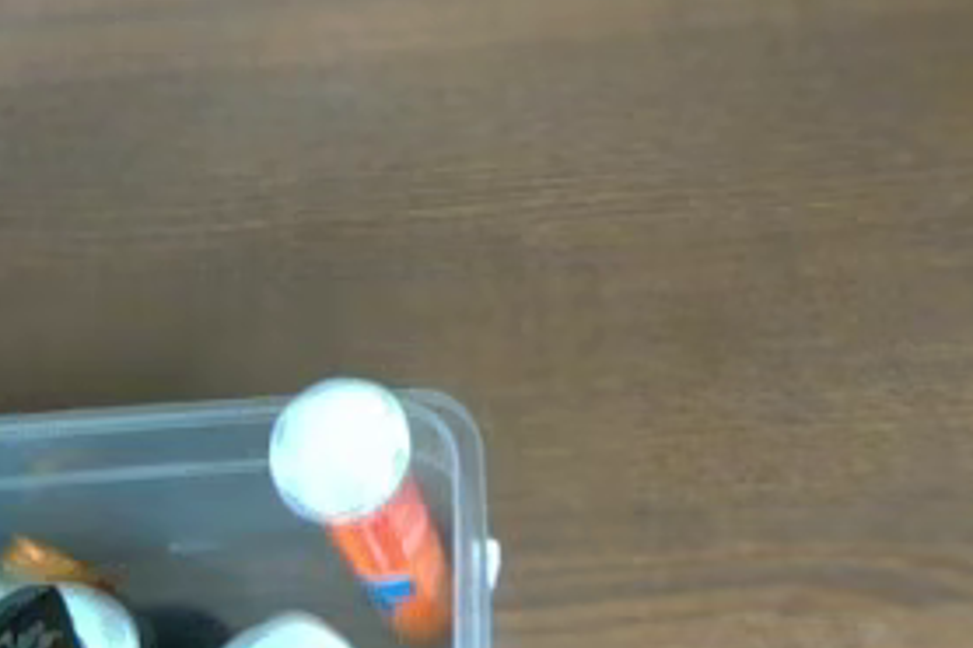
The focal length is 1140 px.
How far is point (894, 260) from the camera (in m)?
0.473
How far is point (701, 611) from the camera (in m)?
0.397
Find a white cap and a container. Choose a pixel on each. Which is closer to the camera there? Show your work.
White cap: pixel (341, 425), depth ≈ 28.4 cm
Container: pixel (131, 485), depth ≈ 36.3 cm
Depths: 28.4 < 36.3
Closer to the camera: white cap
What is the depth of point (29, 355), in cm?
45.6
